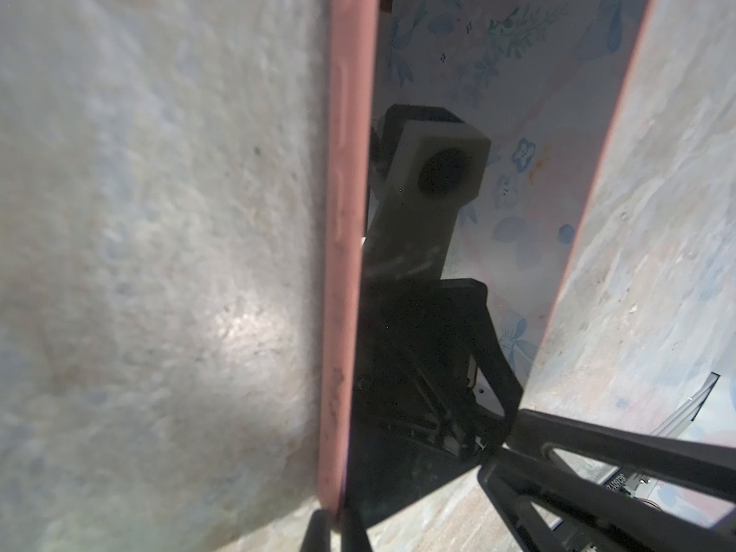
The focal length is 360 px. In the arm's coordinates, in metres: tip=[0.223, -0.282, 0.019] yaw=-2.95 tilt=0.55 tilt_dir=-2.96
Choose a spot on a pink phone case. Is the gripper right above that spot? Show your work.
Pink phone case: at (343, 268)
Spot straight below the gripper: (310, 497)
Error right in the image ≈ 0.005 m
Error up in the image ≈ 0.064 m
Image right, in the arm's axes = (cos(yaw), sin(yaw)) = (cos(-2.95), sin(-2.95)) = (-0.982, -0.190)
Image up, in the arm's axes = (-sin(yaw), cos(yaw)) = (0.190, -0.982)
Move = error right * image right + error up * image up = 0.005 * (-0.982, -0.190) + 0.064 * (0.190, -0.982) = (0.007, -0.064) m
Target = tip + move = (0.223, -0.282) + (0.007, -0.064) = (0.230, -0.346) m
Length of the move = sqrt(0.007^2 + (-0.064)^2) = 0.064 m
Lined up (within 0.02 m)? 0.064 >= 0.02, so no
